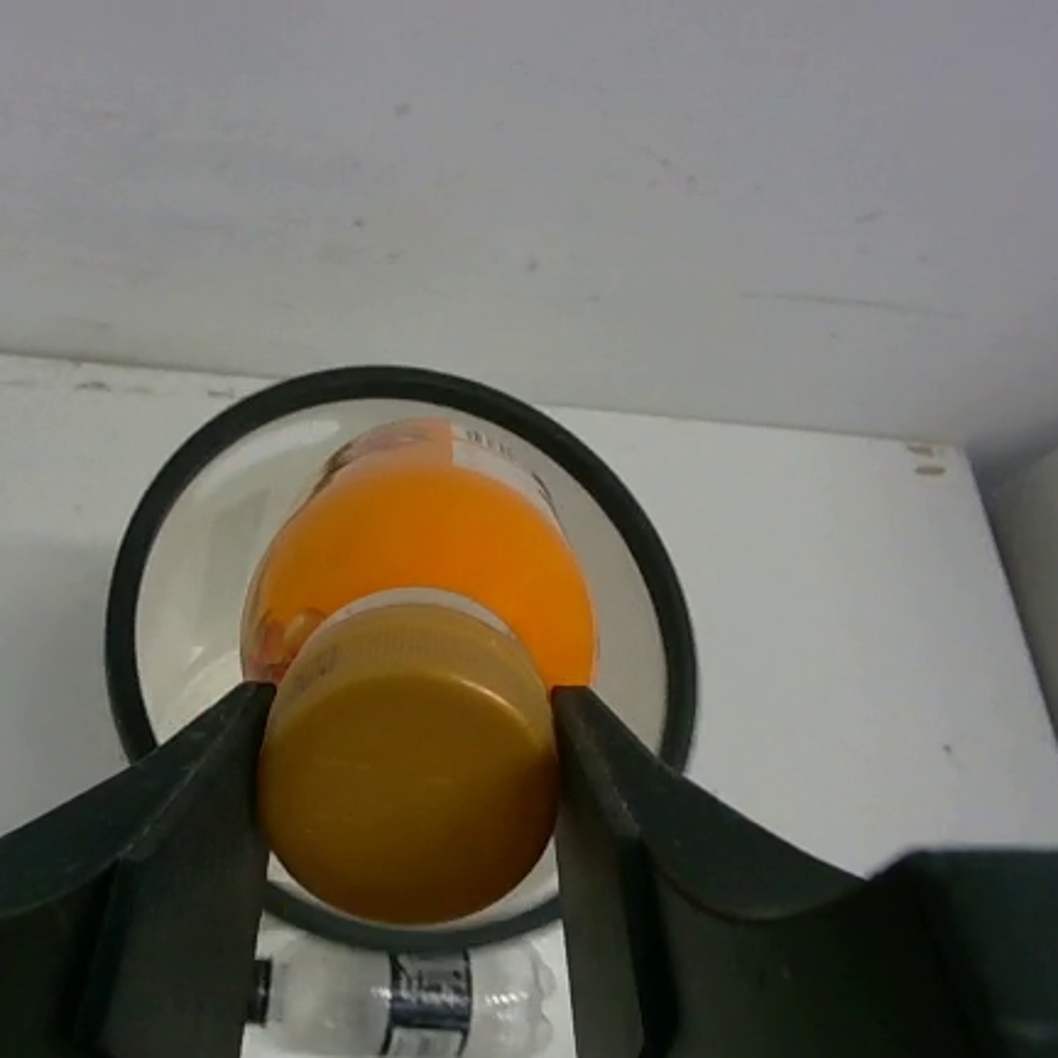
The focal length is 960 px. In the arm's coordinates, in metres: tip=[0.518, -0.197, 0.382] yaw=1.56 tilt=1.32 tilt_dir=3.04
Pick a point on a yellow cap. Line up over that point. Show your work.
Yellow cap: at (407, 765)
Going straight down, the gripper lands at: (412, 706)
Error right in the image ≈ -0.007 m
Error up in the image ≈ -0.016 m
Image right, in the arm's axes = (cos(yaw), sin(yaw)) = (cos(1.56), sin(1.56)) = (0.011, 1.000)
Image up, in the arm's axes = (-sin(yaw), cos(yaw)) = (-1.000, 0.011)
Move = error right × image right + error up × image up = -0.007 × (0.011, 1.000) + (-0.016) × (-1.000, 0.011) = (0.016, -0.007) m
Goal = tip + move = (0.518, -0.197) + (0.016, -0.007) = (0.534, -0.204) m
Distance to move = √(0.016² + (-0.007)²) = 0.017 m
Lined up before the move (within 0.02 m)? 0.017 < 0.02, so yes
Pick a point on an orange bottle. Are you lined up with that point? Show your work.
Orange bottle: at (407, 647)
Going straight down, the gripper lands at: (412, 706)
Error right in the image ≈ -0.008 m
Error up in the image ≈ -0.001 m
Image right, in the arm's axes = (cos(yaw), sin(yaw)) = (cos(1.56), sin(1.56)) = (0.011, 1.000)
Image up, in the arm's axes = (-sin(yaw), cos(yaw)) = (-1.000, 0.011)
Move = error right × image right + error up × image up = -0.008 × (0.011, 1.000) + (-0.001) × (-1.000, 0.011) = (0.001, -0.008) m
Goal = tip + move = (0.518, -0.197) + (0.001, -0.008) = (0.519, -0.205) m
Distance to move = √(0.001² + (-0.008)²) = 0.008 m
Lined up (within 0.02 m)? 0.008 < 0.02, so yes
